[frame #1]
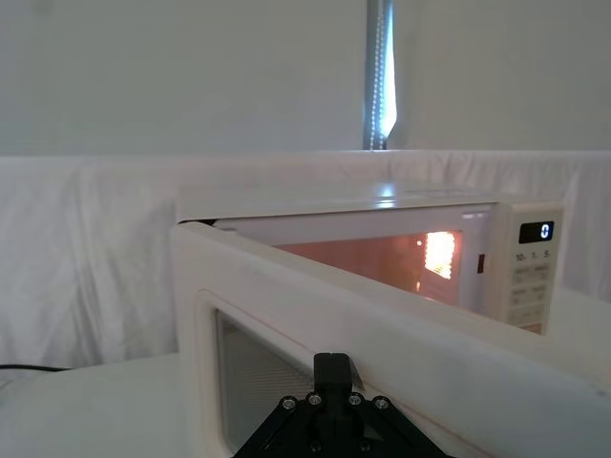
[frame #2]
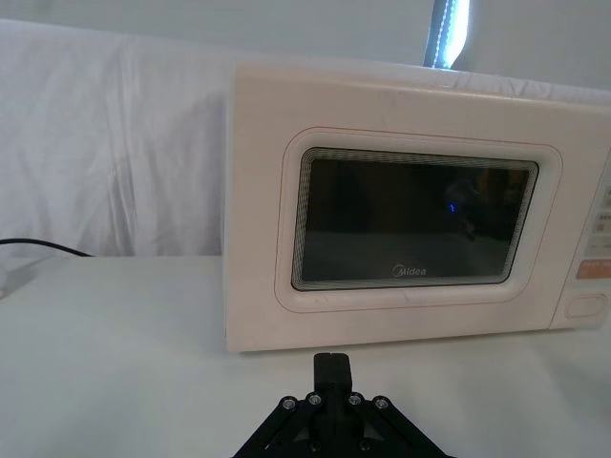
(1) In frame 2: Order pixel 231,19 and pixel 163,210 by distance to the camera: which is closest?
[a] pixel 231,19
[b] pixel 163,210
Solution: b
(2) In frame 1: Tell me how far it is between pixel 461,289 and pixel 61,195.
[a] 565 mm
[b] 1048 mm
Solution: a
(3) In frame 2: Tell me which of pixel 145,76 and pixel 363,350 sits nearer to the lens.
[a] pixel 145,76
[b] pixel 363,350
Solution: b
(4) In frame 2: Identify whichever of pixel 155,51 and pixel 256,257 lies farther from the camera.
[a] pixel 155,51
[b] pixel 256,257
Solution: a
